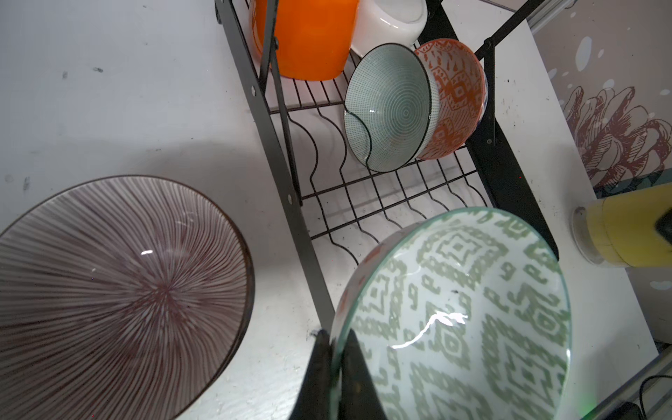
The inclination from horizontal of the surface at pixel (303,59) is 81°.
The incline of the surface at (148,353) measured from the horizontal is 34°.
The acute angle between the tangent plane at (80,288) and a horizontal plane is 41°.
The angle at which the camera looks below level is 65°.
